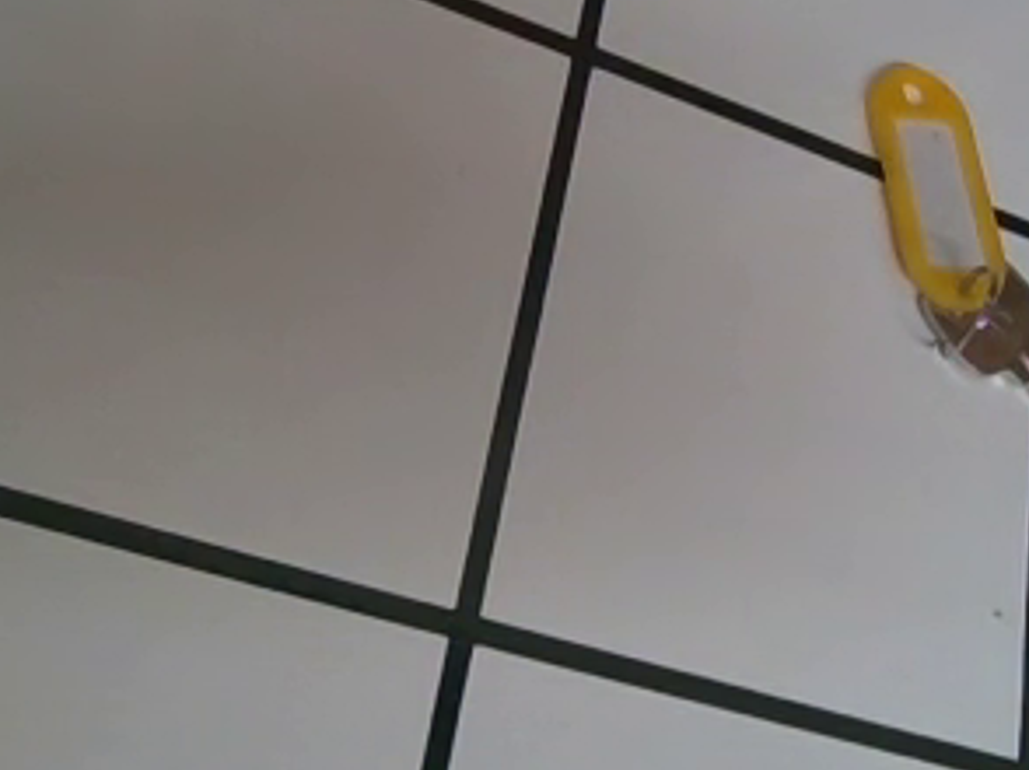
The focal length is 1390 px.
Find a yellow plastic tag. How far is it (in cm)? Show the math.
Position in the image: (922, 131)
Opposite edges: (904, 64), (966, 311)
Size in pixels = sqrt((966 - 904)**2 + (311 - 64)**2) = 255 px
Real size ~ 5.0 cm
Distance = focal length * real size / size in pixels = 1390 * 5.0 / 255 = 27.3 cm
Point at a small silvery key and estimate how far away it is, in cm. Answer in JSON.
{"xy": [974, 299], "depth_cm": 25.1}
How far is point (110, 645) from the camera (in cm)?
18.3
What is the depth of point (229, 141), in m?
0.211
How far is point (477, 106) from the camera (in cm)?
22.9
